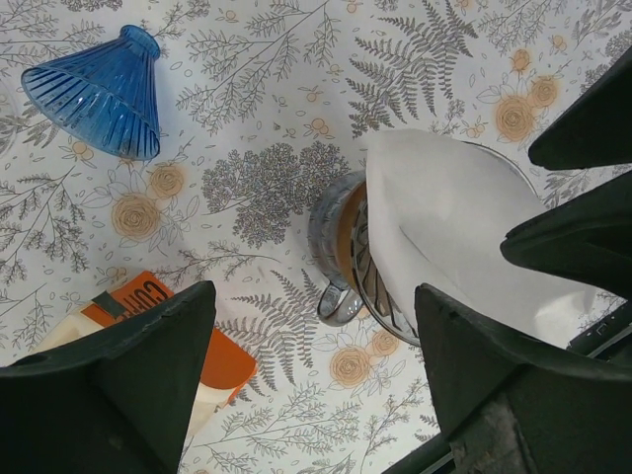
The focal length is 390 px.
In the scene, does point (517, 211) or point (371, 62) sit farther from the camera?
point (371, 62)

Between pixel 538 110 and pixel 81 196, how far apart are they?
43.3 cm

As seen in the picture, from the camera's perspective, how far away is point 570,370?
0.218ft

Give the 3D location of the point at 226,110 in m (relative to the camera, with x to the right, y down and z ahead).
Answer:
(-0.079, -0.114, 0.334)

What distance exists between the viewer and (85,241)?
1.063ft

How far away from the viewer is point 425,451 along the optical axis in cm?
39.0

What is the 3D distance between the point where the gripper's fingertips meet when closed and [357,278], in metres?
0.056

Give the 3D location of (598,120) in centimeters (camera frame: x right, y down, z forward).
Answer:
(9.6, -4.1, 13.0)

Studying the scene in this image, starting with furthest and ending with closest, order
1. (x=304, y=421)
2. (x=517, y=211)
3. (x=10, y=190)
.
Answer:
(x=304, y=421), (x=10, y=190), (x=517, y=211)

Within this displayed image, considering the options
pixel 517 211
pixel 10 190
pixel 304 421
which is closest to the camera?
pixel 517 211

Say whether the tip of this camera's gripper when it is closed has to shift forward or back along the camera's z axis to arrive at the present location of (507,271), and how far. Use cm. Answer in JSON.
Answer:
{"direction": "forward", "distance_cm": 2.3}

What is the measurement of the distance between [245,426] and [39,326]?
20.0 cm

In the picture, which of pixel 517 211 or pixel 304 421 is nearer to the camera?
pixel 517 211

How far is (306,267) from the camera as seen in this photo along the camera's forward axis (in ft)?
1.166

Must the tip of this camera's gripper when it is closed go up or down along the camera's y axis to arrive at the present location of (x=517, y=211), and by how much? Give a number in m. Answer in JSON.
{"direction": "up", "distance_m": 0.032}

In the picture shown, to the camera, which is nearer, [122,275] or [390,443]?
[122,275]

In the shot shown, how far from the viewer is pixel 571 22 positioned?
378 millimetres

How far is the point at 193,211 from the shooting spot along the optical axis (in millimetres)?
336

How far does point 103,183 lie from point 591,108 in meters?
0.335

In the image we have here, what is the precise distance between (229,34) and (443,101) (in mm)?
204

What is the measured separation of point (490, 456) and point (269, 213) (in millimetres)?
284

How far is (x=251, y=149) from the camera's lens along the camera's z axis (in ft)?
1.115

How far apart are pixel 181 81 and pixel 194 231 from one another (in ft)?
0.422

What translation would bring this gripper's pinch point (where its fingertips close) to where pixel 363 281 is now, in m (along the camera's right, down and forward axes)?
(0.026, 0.002, 0.051)

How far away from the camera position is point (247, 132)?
13.31 inches

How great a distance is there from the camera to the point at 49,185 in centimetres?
31.6

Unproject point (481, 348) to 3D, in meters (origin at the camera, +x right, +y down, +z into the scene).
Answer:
(0.038, 0.025, 0.088)
